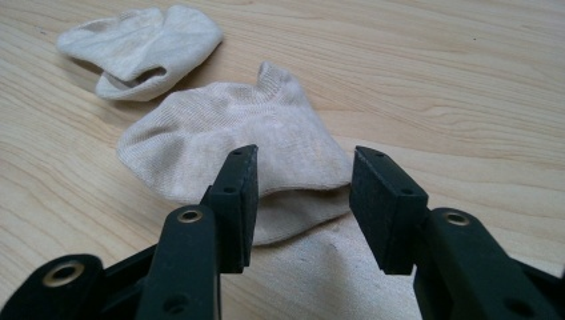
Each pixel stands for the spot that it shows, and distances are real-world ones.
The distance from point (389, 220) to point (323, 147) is 0.063 metres.
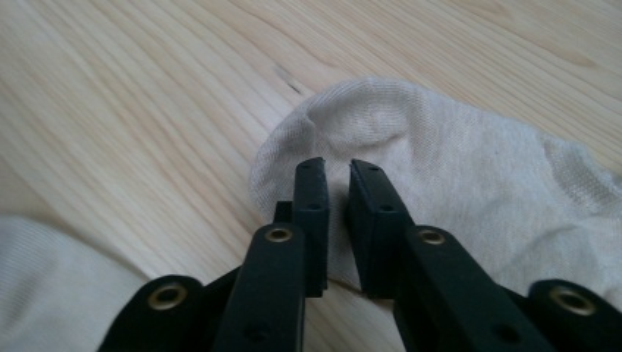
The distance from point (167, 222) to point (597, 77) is 0.201 metres.
